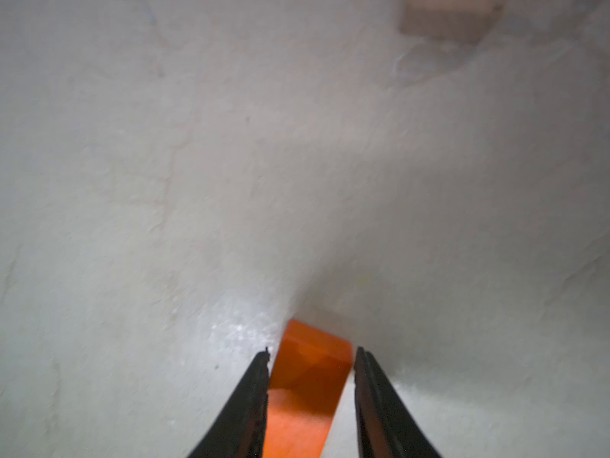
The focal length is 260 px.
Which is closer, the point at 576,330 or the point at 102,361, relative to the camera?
the point at 576,330

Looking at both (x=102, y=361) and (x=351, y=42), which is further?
(x=102, y=361)

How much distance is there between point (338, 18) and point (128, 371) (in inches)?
6.88

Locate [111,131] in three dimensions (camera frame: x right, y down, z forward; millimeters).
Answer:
(-86, -40, 117)

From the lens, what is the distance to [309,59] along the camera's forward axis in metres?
0.102

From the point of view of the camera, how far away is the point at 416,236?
0.102 metres

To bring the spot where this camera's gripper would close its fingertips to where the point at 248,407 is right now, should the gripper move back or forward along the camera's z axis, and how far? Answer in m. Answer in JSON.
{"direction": "back", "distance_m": 0.025}

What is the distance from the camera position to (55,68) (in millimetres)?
118

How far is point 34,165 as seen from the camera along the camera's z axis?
0.124 m

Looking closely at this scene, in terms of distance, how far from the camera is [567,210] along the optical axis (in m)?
0.093

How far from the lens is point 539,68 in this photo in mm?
90

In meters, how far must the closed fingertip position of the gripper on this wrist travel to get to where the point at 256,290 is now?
0.040

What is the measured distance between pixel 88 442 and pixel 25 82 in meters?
0.166

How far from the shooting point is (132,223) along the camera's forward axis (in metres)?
0.120

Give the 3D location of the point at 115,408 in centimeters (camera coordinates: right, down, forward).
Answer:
(-9.4, 8.4, 13.2)

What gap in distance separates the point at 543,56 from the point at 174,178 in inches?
5.97

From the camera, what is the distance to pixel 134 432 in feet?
0.430

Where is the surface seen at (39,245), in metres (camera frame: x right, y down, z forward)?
(-0.129, 0.008, 0.129)

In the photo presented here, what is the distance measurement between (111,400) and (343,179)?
0.152 m

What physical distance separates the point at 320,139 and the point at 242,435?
0.305ft

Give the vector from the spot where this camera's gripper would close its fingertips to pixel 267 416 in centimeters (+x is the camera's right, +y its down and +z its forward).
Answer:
(-1.7, 1.3, -0.1)

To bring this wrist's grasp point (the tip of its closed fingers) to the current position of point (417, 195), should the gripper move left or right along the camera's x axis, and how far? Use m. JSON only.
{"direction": "right", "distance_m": 0.041}

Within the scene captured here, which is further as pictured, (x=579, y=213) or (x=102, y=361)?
(x=102, y=361)

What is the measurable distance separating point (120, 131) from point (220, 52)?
0.183 ft

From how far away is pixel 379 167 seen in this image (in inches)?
4.00
